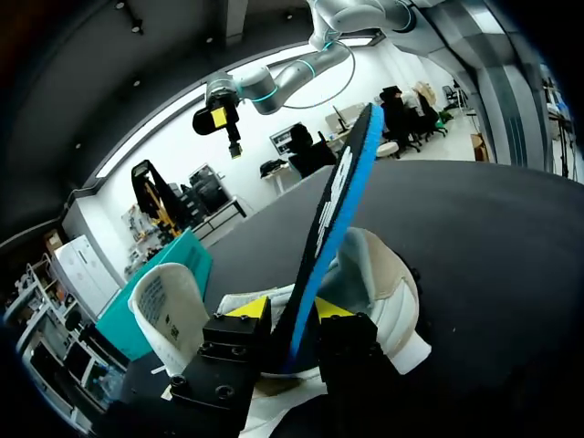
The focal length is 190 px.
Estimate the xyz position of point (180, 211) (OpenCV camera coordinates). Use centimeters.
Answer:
(-147.2, -16.8, 227.4)

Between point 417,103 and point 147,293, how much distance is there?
409.3 cm

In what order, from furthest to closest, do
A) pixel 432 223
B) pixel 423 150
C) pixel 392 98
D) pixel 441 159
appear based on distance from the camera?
pixel 423 150, pixel 392 98, pixel 441 159, pixel 432 223

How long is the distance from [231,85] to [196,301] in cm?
55.3

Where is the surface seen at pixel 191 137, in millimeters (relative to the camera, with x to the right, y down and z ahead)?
(-1604, -1394, 2592)

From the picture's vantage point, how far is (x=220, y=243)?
0.780 m

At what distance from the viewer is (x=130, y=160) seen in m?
2.355

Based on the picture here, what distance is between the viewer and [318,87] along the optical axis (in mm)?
2930

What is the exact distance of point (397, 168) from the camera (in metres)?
0.459

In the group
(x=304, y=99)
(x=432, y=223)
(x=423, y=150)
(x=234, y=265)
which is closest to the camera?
(x=432, y=223)

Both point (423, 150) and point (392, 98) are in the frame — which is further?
point (423, 150)

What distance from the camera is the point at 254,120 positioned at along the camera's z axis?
2.797 meters

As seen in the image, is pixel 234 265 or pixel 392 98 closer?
pixel 234 265

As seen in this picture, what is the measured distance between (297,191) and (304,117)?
2.769 meters

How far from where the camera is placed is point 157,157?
2.491 meters

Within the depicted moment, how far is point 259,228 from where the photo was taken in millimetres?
658

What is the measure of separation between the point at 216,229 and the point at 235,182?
2.698 feet

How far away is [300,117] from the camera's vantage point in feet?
9.772

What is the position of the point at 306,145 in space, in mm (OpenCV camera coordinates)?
(163, -827, 1919)

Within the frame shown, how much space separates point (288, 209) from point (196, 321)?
22.73 inches

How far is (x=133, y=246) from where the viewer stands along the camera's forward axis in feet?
8.468

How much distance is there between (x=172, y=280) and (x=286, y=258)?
0.297m

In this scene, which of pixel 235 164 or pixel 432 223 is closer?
pixel 432 223
